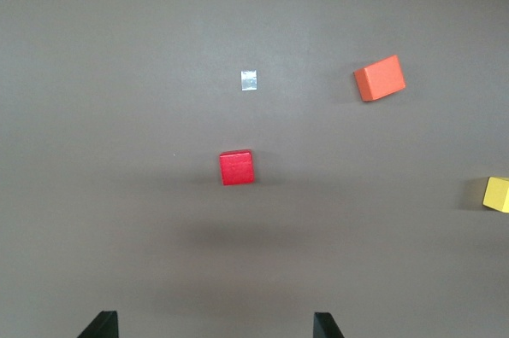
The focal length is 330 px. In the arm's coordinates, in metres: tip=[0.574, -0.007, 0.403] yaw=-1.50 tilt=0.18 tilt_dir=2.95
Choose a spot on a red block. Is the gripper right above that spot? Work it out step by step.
Red block: pixel (236, 163)
Spot straight below the gripper: (241, 174)
Error right in the picture ≈ -0.008 m
Error up in the picture ≈ 0.018 m
Picture right, in the arm's axes = (cos(yaw), sin(yaw)) = (cos(-1.50), sin(-1.50)) = (0.071, -0.997)
Picture up, in the arm's axes = (-sin(yaw), cos(yaw)) = (0.997, 0.071)
Move = error right * picture right + error up * picture up = -0.008 * (0.071, -0.997) + 0.018 * (0.997, 0.071) = (0.017, 0.009) m
Goal = tip + move = (0.574, -0.007) + (0.017, 0.009) = (0.591, 0.002) m
Length of the move = sqrt(0.017^2 + 0.009^2) = 0.019 m
Lined up (within 0.02 m)? 0.019 < 0.02, so yes
